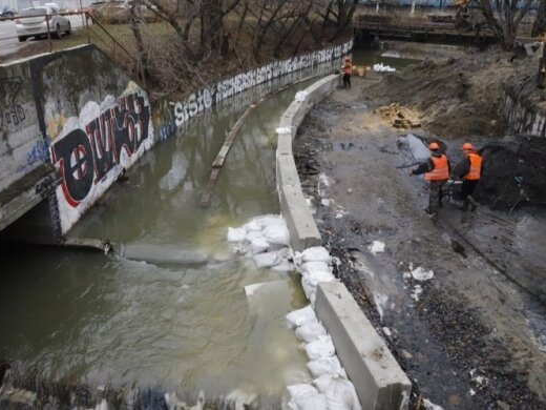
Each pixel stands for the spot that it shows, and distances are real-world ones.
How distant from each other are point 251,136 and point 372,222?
8307 mm

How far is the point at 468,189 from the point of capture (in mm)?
11159

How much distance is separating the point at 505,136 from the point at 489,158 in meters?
4.20

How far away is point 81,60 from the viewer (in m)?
10.6

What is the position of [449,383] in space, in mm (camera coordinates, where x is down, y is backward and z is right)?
(2373, -6413, 2354)

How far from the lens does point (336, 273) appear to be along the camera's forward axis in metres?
8.59

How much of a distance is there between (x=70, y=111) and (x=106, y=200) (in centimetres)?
251

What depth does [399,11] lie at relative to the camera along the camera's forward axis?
5094 cm

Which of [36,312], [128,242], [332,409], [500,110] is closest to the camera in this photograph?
[332,409]

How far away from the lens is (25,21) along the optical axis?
15.5m

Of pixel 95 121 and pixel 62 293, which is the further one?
pixel 95 121

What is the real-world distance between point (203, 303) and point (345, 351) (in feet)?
9.16

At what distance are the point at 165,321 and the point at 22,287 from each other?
9.79 feet

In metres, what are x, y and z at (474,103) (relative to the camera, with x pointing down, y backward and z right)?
(-3.82, -18.18, 7.56)

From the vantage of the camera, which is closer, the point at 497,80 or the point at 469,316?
the point at 469,316

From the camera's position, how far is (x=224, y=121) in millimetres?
20389

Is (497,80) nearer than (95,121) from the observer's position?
No

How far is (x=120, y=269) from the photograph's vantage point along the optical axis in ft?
29.4

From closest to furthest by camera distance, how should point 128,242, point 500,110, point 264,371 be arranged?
point 264,371 < point 128,242 < point 500,110

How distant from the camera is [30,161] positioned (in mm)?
8585

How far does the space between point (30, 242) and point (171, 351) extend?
4.64m

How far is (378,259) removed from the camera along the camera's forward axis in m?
9.16

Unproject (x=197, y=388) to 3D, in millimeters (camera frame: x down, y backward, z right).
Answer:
(2460, -6290, -1010)
